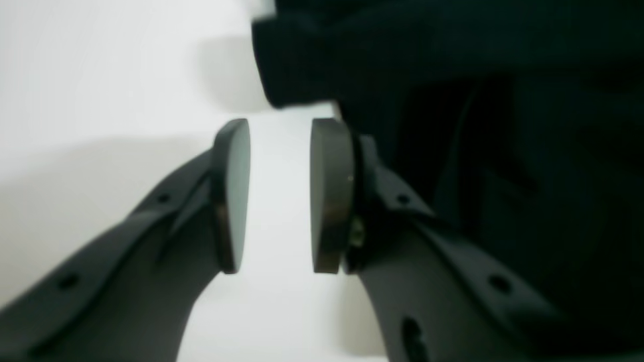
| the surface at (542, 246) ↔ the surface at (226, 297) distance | 14 centimeters |
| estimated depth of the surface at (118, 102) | 16 centimeters |
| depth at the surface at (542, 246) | 16 centimeters |
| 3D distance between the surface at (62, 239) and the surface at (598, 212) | 25 centimeters |
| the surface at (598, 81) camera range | 15 centimeters |
